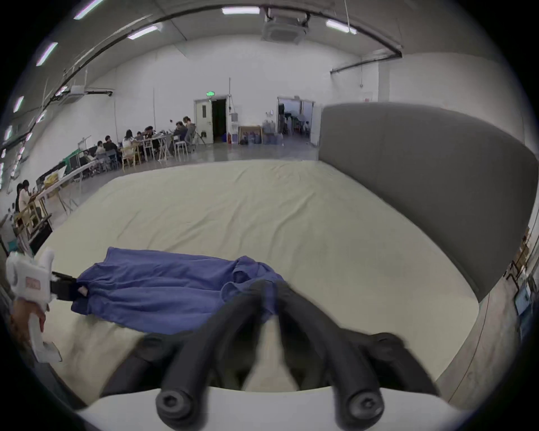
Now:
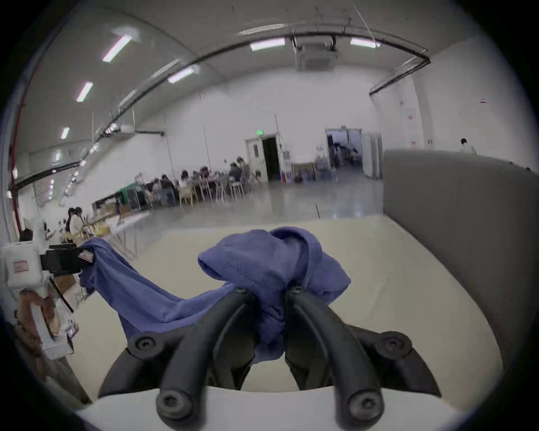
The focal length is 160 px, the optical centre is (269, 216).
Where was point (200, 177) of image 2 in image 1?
[144, 137]
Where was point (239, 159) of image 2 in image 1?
[186, 118]
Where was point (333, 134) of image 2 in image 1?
[285, 103]
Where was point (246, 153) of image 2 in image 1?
[193, 114]
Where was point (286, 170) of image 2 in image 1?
[233, 132]
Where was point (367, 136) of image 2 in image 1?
[319, 109]
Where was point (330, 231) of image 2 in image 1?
[264, 166]
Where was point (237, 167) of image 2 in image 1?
[182, 126]
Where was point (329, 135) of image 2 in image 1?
[281, 104]
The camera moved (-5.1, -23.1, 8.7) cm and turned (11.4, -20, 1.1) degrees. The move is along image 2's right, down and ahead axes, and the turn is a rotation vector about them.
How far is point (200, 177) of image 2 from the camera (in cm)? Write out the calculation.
In image 1: (144, 137)
Lens distortion: too large to triangulate
Depth by eye ≈ 584.0 cm
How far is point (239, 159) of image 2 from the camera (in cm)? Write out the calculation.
In image 1: (186, 118)
Lens distortion: too large to triangulate
Depth by eye ≈ 608.0 cm
